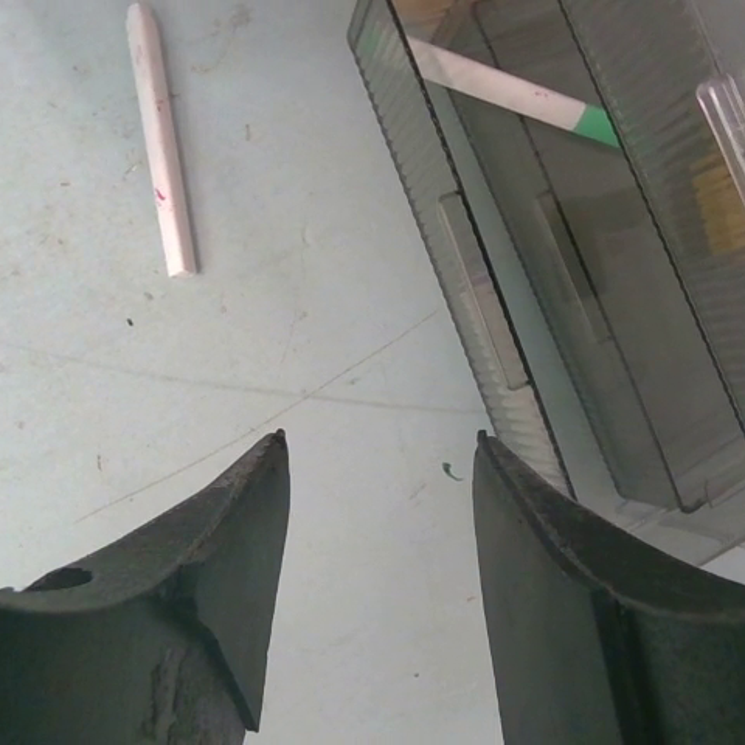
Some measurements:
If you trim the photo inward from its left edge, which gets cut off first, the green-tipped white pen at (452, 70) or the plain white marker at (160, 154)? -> The plain white marker
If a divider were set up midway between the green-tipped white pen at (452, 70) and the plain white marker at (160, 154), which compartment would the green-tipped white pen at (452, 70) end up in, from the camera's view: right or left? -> Right
